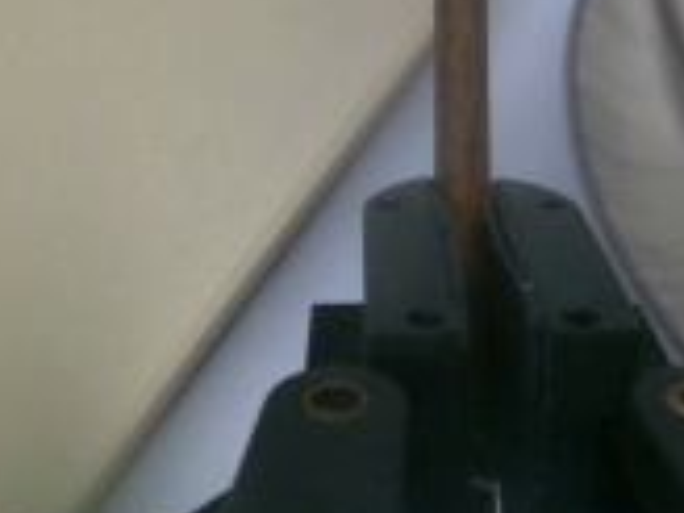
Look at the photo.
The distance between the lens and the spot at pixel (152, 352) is 8.2 inches.
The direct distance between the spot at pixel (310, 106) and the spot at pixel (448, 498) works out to 6.0 inches.
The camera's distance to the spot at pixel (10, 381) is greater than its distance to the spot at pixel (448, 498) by 5.3 inches.
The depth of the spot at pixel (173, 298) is 8.3 inches.
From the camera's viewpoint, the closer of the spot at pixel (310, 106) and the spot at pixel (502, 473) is the spot at pixel (502, 473).
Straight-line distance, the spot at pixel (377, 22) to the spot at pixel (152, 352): 3.8 inches.
